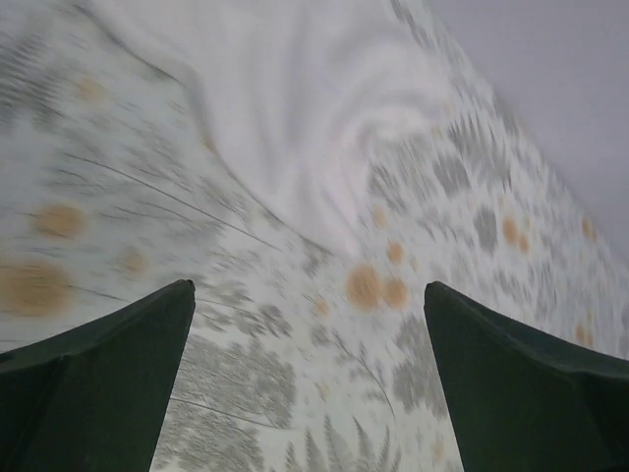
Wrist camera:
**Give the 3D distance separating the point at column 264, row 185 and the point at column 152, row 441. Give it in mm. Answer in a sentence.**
The vector from the point at column 264, row 185 to the point at column 152, row 441 has a length of 200 millimetres.

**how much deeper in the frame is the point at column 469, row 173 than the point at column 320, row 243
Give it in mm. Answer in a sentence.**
The difference in camera distance, the point at column 469, row 173 minus the point at column 320, row 243, is 154 millimetres.

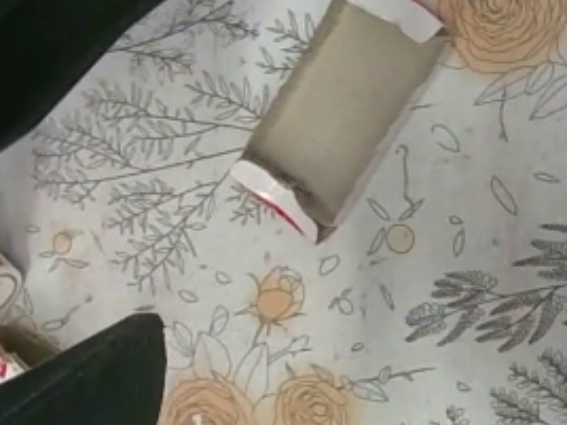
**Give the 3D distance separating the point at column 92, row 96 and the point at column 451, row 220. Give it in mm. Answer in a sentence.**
The vector from the point at column 92, row 96 to the point at column 451, row 220 has a length of 141 millimetres.

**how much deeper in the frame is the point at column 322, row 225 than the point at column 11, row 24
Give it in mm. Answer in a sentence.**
The difference in camera distance, the point at column 322, row 225 minus the point at column 11, row 24, is 62 millimetres.

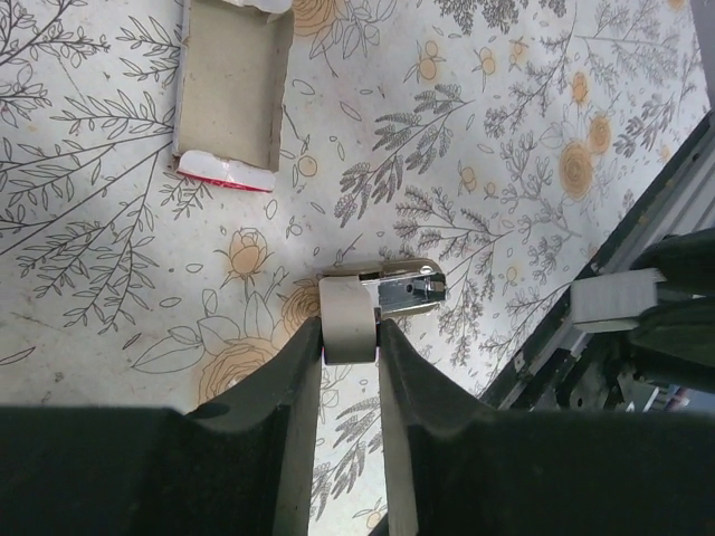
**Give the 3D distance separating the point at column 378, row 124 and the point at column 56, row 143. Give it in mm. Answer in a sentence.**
The vector from the point at column 378, row 124 to the point at column 56, row 143 has a length of 131 millimetres.

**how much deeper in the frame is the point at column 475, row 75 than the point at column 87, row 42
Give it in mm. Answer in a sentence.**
The difference in camera distance, the point at column 475, row 75 minus the point at column 87, row 42, is 99 millimetres.

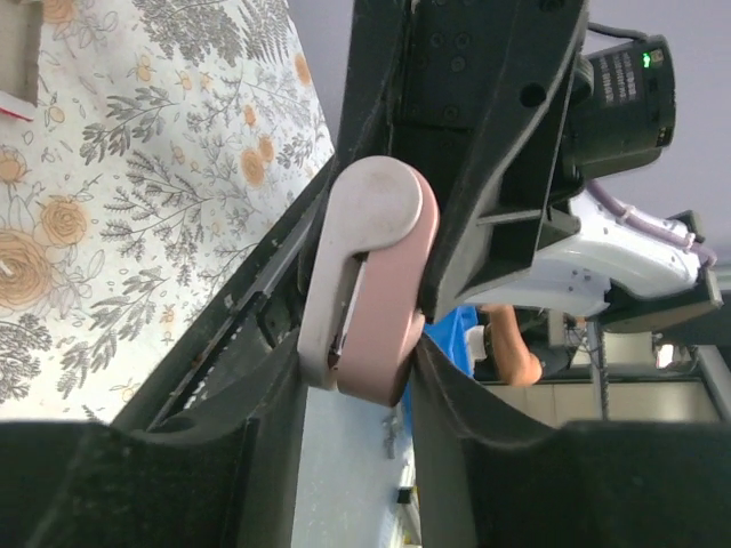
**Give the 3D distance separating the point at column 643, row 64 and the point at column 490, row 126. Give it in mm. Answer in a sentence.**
The vector from the point at column 643, row 64 to the point at column 490, row 126 has a length of 134 millimetres.

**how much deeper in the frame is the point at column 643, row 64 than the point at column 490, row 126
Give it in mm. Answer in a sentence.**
The difference in camera distance, the point at column 643, row 64 minus the point at column 490, row 126, is 75 millimetres.

